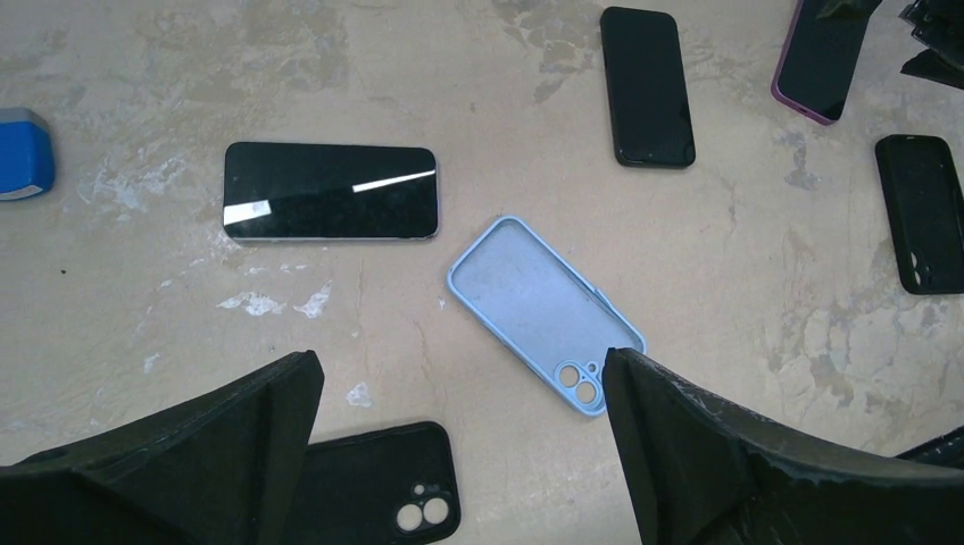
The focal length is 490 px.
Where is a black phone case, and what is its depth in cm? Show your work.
Location: (915, 161)
Endpoints: (911, 135), (942, 293)
Size in pixels = √((942 − 911)² + (293 − 135)²) = 161 px
Real size ≈ 15.1 cm
Depth = focal length × real size ÷ size in pixels = 490 × 15.1 ÷ 161 = 46.0 cm
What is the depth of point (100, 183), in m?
0.321
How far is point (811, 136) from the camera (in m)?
0.443
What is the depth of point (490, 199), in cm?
37.2
